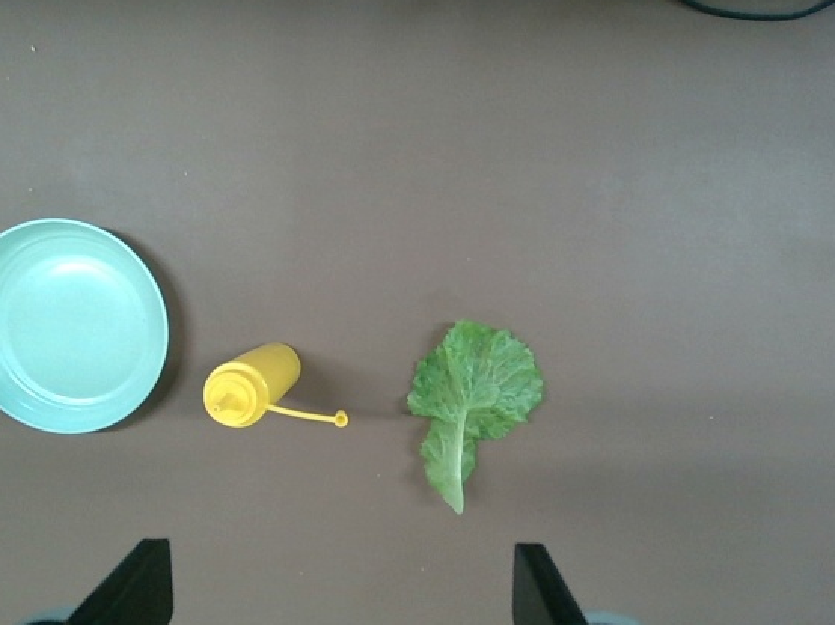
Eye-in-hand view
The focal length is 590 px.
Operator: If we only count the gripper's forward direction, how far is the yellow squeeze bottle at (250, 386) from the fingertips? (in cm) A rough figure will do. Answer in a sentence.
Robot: The axial distance from the jaws to the yellow squeeze bottle at (250, 386) is 25 centimeters.
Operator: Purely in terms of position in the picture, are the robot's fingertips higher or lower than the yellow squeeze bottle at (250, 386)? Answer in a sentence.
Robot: The robot's fingertips are lower in the picture.
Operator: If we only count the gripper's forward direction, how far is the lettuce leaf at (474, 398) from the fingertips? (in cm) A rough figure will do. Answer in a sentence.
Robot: The axial distance from the jaws to the lettuce leaf at (474, 398) is 37 centimeters.
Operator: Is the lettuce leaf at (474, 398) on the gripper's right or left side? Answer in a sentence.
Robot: Horizontally, the lettuce leaf at (474, 398) is offset from the gripper to the right.
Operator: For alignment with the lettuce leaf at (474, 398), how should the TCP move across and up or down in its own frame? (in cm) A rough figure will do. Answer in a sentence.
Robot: In the tool frame, pointing the fingers straight at the lettuce leaf at (474, 398) calls for a shift of 9 centimeters to the right and 3 centimeters down.
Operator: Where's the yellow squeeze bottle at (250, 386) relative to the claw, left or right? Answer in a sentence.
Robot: From the hand's current position, the yellow squeeze bottle at (250, 386) is to the left.
